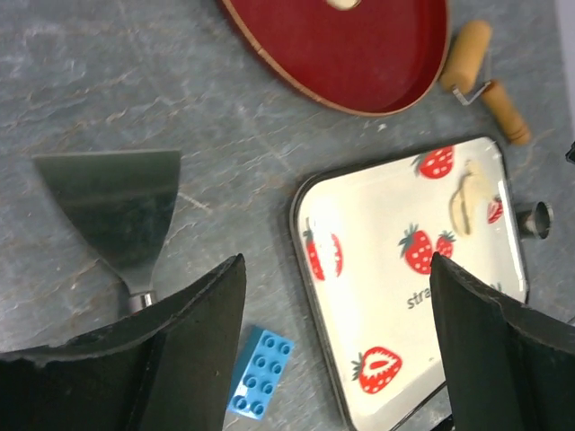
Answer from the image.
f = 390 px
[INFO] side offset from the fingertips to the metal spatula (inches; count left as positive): 6
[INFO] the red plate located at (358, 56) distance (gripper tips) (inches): 12
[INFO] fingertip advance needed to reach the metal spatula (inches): 4
